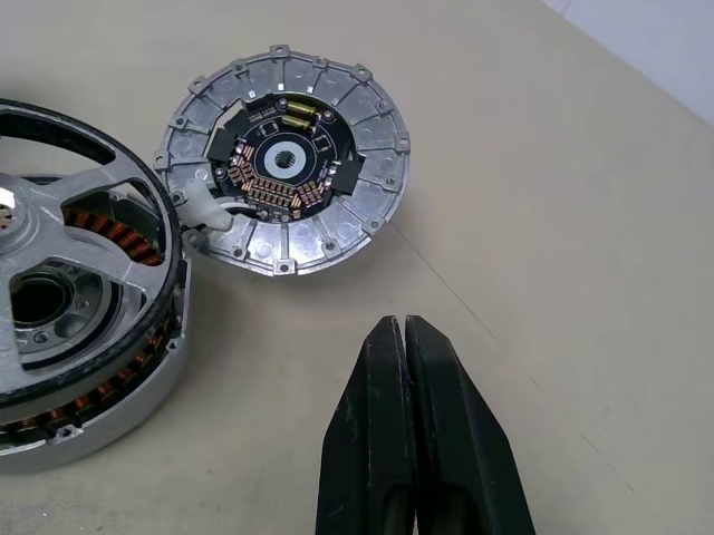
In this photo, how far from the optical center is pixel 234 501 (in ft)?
0.403

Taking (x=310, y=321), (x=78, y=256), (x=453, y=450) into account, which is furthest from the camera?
(x=310, y=321)

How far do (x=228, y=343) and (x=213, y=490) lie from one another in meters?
0.043

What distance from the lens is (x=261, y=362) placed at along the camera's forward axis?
142mm

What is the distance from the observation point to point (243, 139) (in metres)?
0.142

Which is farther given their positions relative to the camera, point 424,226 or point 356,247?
point 424,226

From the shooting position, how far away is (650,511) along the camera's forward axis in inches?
5.58

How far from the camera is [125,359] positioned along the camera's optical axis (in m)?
0.107

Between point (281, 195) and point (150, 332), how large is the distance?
5.5 cm

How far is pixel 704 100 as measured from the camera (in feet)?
0.971

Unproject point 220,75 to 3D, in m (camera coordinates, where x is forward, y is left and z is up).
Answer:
(0.143, 0.043, 0.063)

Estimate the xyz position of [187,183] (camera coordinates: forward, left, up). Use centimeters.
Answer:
(13.4, 5.0, 2.6)

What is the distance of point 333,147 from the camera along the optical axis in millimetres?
143

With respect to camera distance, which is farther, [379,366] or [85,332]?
[85,332]

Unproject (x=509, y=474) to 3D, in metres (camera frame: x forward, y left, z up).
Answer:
(0.061, -0.022, -0.029)

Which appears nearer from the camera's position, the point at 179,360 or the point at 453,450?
the point at 453,450

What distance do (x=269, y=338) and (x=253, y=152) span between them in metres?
0.061

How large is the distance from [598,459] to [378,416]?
0.403 feet

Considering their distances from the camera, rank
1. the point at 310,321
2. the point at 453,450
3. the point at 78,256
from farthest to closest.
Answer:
1. the point at 310,321
2. the point at 78,256
3. the point at 453,450

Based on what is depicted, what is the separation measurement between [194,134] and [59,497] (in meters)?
0.110

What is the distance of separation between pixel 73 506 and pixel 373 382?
0.100 meters

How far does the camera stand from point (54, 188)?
0.345 feet

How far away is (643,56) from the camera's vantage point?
30.6cm
